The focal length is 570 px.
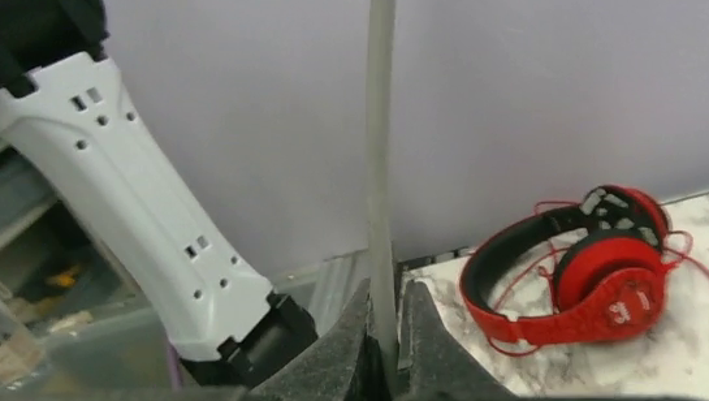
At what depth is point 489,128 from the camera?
608 mm

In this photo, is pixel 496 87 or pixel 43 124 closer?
pixel 43 124

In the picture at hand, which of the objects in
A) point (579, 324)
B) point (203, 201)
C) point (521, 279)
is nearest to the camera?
point (579, 324)

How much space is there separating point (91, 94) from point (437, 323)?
0.949 feet

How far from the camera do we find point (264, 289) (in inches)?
15.46

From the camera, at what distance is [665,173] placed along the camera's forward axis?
598mm

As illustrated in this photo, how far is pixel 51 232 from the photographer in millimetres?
2815

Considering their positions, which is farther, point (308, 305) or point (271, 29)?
point (308, 305)

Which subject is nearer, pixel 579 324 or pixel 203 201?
pixel 579 324

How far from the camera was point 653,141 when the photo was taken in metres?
0.584

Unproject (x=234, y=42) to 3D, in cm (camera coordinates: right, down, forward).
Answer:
(-12.2, -16.4, 61.1)

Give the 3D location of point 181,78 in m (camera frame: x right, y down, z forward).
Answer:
(-0.185, -0.131, 0.640)

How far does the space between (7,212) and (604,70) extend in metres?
2.368

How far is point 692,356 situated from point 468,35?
360 millimetres

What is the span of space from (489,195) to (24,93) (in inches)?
18.55

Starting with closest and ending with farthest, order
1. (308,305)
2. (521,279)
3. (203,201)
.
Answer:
(521,279) → (308,305) → (203,201)

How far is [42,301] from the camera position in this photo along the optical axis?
269.6 cm

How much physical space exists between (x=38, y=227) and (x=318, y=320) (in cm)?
252.5

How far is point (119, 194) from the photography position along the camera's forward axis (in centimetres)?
33.8

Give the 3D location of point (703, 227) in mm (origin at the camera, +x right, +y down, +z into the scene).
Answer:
(334, 25, 504)

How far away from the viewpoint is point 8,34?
1.017ft

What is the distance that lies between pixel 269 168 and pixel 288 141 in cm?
4.3

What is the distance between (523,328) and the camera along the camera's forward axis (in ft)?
1.424
